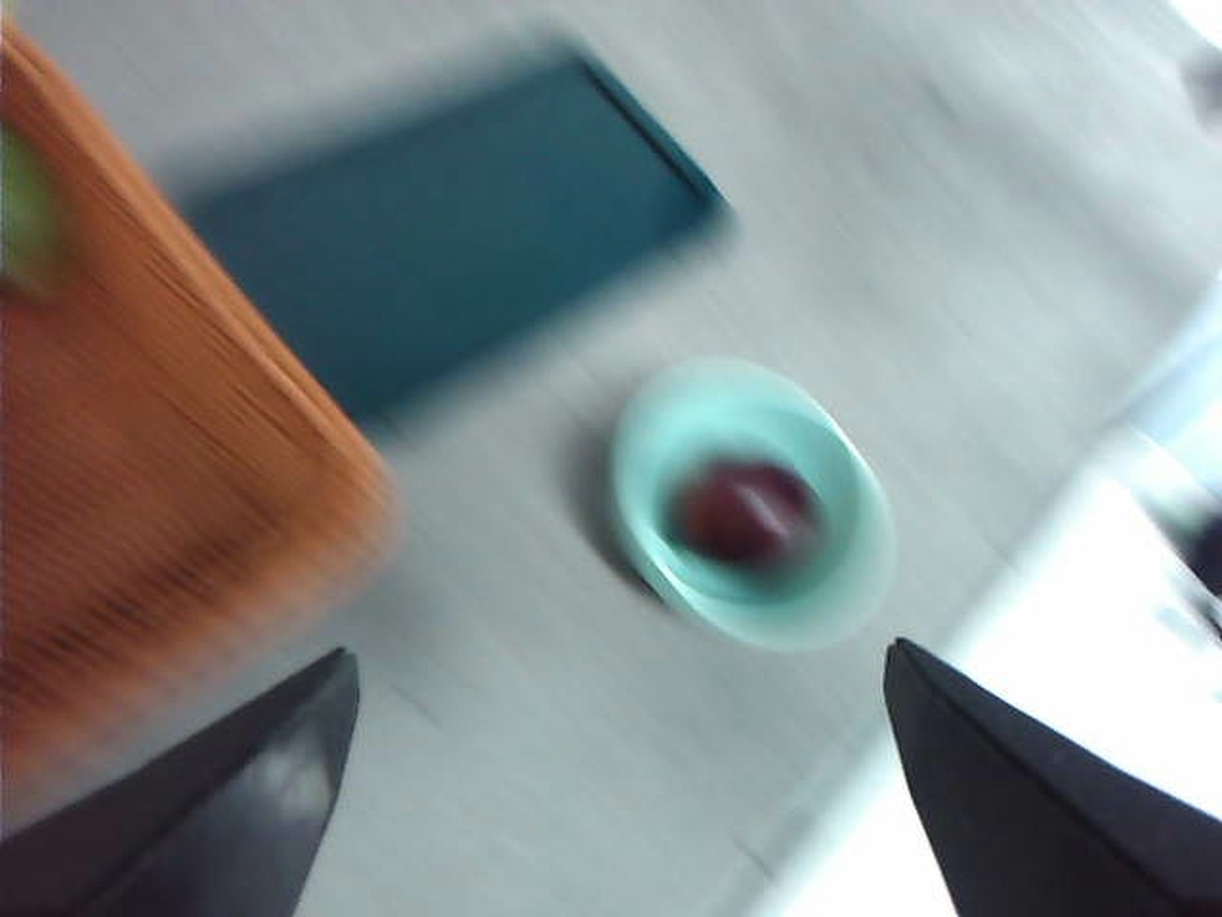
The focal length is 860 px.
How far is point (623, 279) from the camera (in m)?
0.47
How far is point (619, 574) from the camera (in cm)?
40.3
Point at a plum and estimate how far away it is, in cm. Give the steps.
Pixel: (749, 514)
Edge pixels: (674, 513), (818, 513)
Span in pixels = 818 − 674 = 144 px
True span ≈ 6.6 cm
Depth = focal length × true span / span in pixels = 860 × 6.6 / 144 = 39.4 cm
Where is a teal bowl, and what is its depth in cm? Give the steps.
Pixel: (711, 409)
Edge pixels: (635, 397), (859, 621)
Span in pixels = √((859 − 635)² + (621 − 397)²) = 317 px
True span ≈ 15.9 cm
Depth = focal length × true span / span in pixels = 860 × 15.9 / 317 = 43.1 cm
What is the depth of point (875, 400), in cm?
49.3
